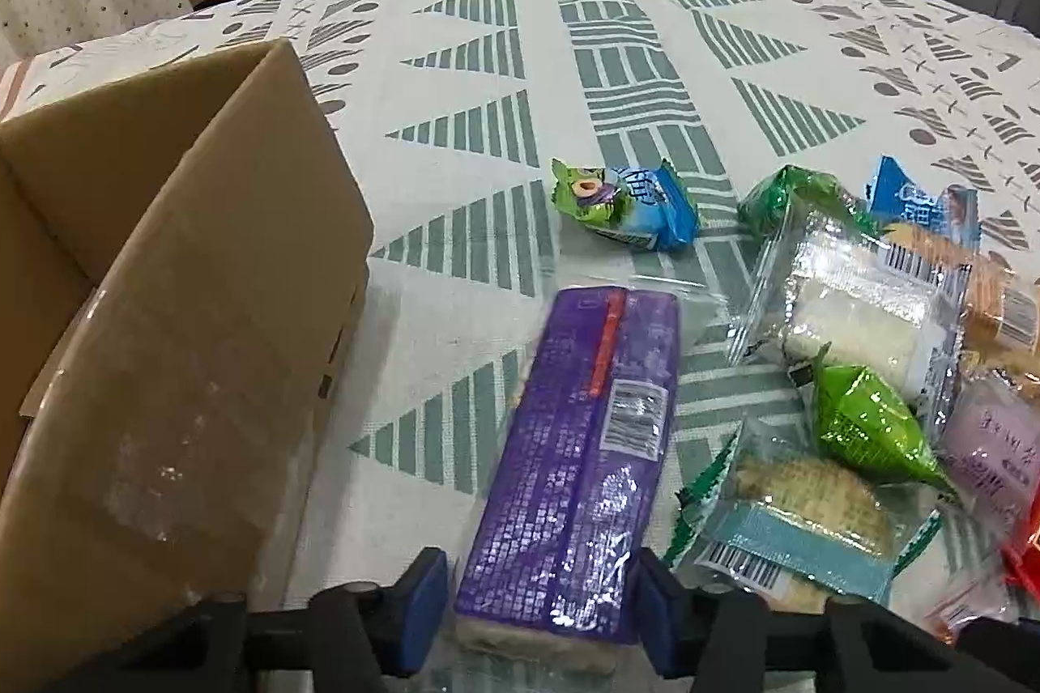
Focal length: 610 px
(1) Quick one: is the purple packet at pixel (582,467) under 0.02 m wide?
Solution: No
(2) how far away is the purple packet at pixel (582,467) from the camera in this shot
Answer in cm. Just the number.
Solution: 14.6
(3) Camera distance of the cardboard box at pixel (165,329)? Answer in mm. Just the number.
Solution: 94
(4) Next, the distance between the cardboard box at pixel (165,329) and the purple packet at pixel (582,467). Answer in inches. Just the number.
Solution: 3.9
